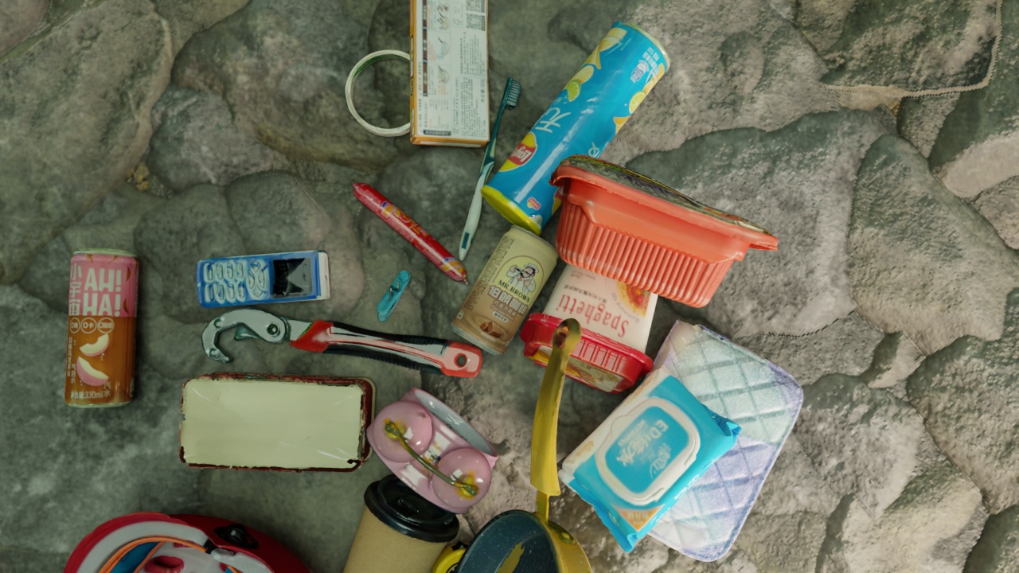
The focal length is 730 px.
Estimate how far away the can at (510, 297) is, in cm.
69.6
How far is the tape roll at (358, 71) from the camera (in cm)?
73.1
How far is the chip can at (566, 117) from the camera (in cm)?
70.0
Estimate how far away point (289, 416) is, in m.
0.641
